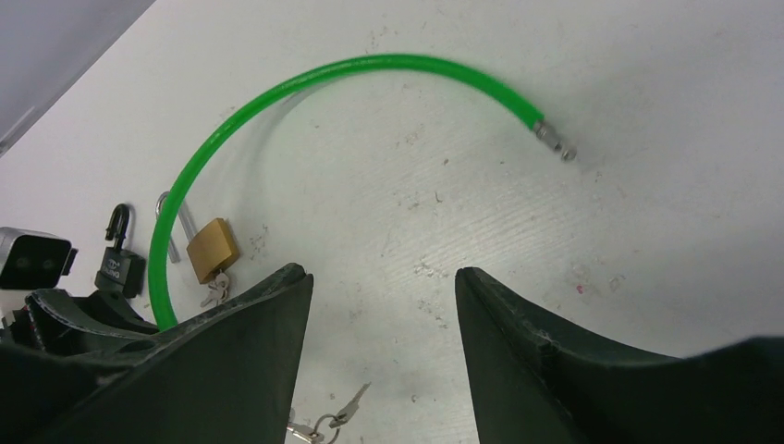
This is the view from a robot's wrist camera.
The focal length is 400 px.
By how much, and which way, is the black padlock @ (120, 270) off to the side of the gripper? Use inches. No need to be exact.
12 to the left

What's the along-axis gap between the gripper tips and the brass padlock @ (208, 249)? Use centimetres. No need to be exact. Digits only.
16

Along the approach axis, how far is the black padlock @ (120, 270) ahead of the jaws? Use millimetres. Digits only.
171

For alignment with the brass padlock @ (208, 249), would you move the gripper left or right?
left

